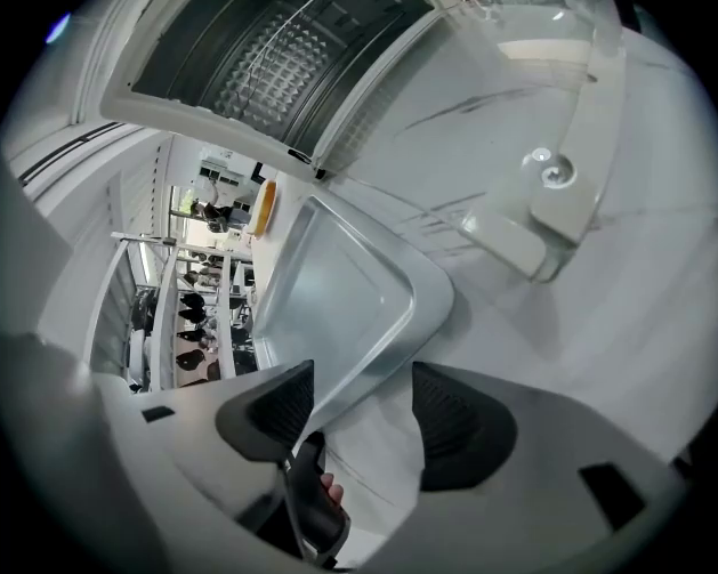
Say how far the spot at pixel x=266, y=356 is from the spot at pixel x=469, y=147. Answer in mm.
390 millimetres.

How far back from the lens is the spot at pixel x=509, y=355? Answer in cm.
7 centimetres.

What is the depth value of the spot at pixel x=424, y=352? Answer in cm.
11 centimetres.

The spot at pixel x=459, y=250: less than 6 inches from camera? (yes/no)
Yes.

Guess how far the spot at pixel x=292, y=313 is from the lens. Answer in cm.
23 centimetres.

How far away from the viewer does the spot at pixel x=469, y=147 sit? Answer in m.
0.09 metres.

